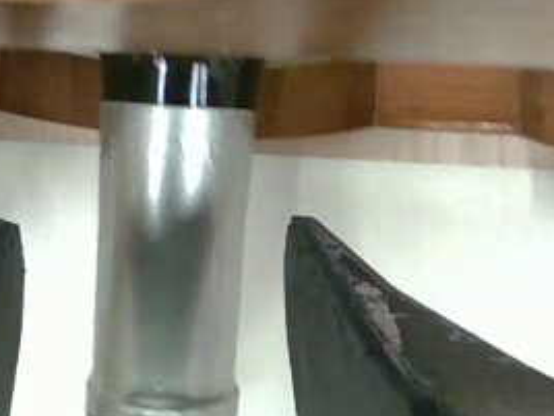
[request] So which is further, the spot at pixel (x=323, y=359) or the spot at pixel (x=44, y=199)?
[reply] spot at pixel (x=44, y=199)
[request] From the spot at pixel (x=315, y=212), how far is the spot at pixel (x=226, y=406)? (Unit: m) Leave out the unit.
[reply] 0.053
[request] Depth estimate for the spot at pixel (x=226, y=406), please. (Unit: m) Leave out the unit.
[reply] 0.166
[request] What's the camera's distance to the spot at pixel (x=145, y=116)? (Unit: m) Leave out the unit.
[reply] 0.156
[request] Estimate the distance that separates the spot at pixel (x=323, y=359) and the spot at pixel (x=44, y=199). (Unit: m) Leave out the unit.
[reply] 0.110
[request] Tell me how far into the scene the spot at pixel (x=315, y=212) sits, measured from the camera. (Unit: m) Leave out the unit.
[reply] 0.202
[request] Report the depth value at the spot at pixel (x=447, y=15). (Unit: m) Leave out the unit.
[reply] 0.074
